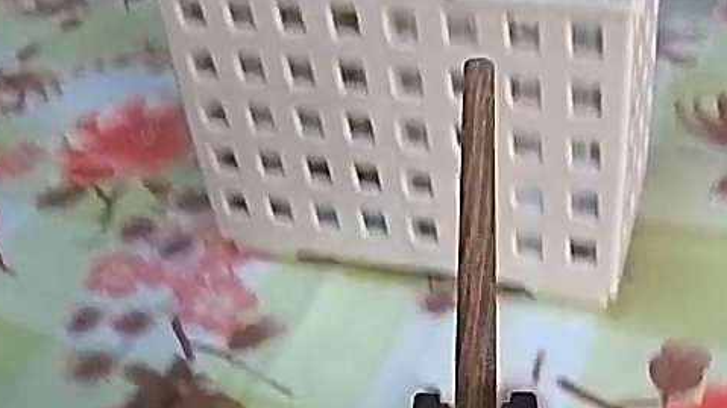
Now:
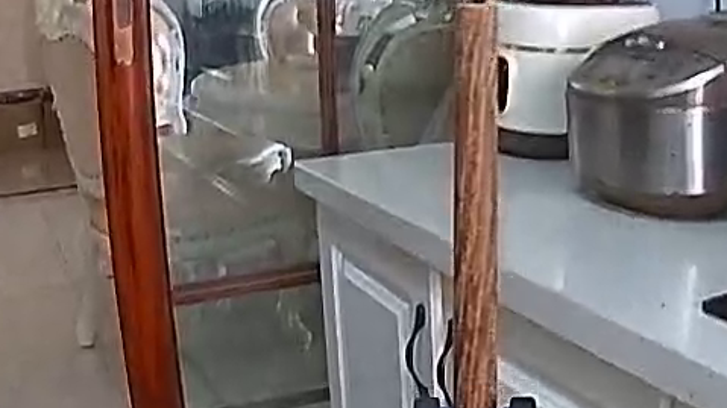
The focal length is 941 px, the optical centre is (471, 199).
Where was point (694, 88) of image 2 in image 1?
out of view
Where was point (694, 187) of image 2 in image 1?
out of view
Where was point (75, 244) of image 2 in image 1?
out of view
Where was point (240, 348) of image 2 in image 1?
out of view
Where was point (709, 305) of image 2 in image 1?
out of view
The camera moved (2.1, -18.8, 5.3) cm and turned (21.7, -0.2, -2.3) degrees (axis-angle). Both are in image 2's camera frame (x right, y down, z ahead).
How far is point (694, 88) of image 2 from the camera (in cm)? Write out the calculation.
Same point in image 1: out of view, so can't triangulate
Estimated depth ≈ 98.5 cm
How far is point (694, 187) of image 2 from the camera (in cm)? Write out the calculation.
Same point in image 1: out of view, so can't triangulate
Estimated depth ≈ 101.7 cm
